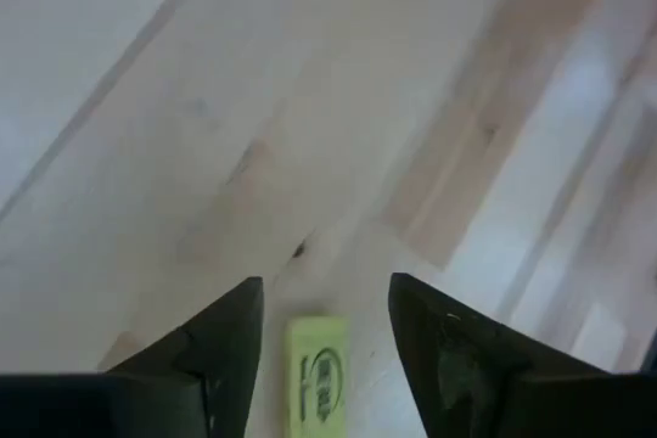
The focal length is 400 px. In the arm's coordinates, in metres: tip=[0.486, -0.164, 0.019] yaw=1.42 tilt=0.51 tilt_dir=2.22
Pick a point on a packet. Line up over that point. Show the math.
Packet: pixel (316, 388)
Spot straight below the gripper: (291, 277)
Offset right in the image ≈ 0.008 m
Offset up in the image ≈ -0.038 m
Image right, in the arm's axes = (cos(yaw), sin(yaw)) = (cos(1.42), sin(1.42)) = (0.150, 0.989)
Image up, in the arm's axes = (-sin(yaw), cos(yaw)) = (-0.989, 0.150)
Move = offset right × image right + offset up × image up = 0.008 × (0.150, 0.989) + (-0.038) × (-0.989, 0.150) = (0.039, 0.002) m
Target = tip + move = (0.486, -0.164) + (0.039, 0.002) = (0.525, -0.162) m
Length of the move = √(0.039² + 0.002²) = 0.039 m
Lined up to begin with (within 0.02 m)? 0.039 ≥ 0.02, so no
